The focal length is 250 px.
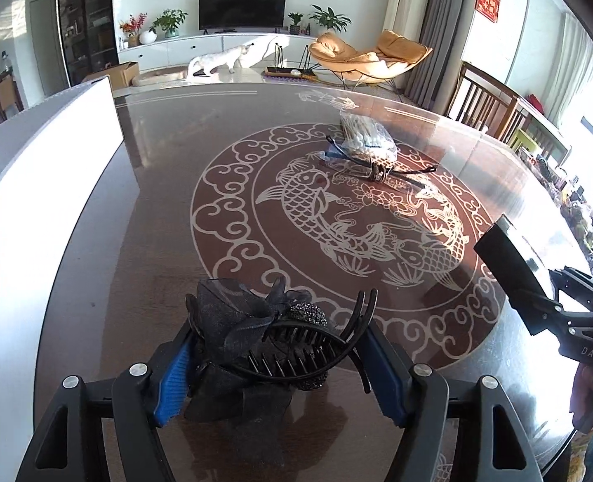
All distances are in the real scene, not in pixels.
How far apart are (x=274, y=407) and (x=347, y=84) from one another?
200.5 cm

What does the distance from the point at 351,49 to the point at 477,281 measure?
2.203m

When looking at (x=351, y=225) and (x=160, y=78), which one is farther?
(x=160, y=78)

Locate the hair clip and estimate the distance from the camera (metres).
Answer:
(267, 345), 0.101 metres

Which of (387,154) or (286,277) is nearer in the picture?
(286,277)

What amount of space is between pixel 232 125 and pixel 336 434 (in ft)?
1.154

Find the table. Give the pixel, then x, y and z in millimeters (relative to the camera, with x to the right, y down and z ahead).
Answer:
(160,223), at (-116, -17, 196)

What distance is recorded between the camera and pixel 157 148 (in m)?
0.266

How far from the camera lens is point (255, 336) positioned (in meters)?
0.095

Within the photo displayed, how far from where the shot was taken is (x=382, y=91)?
216.8 centimetres

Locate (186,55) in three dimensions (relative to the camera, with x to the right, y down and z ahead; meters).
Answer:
(-1.101, -1.972, 1.954)

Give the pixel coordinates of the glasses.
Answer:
(379,168)

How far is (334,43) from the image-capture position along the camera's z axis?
1604mm

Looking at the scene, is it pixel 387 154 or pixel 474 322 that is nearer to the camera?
pixel 474 322

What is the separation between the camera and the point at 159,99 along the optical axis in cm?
36.9

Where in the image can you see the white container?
(29, 197)

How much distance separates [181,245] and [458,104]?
2676mm

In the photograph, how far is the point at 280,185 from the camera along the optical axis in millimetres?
243

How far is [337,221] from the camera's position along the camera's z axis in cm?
22.4

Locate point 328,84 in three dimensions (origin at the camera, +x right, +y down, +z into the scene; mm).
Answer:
(297, -1350, 1892)

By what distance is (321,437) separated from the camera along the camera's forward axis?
0.385 feet
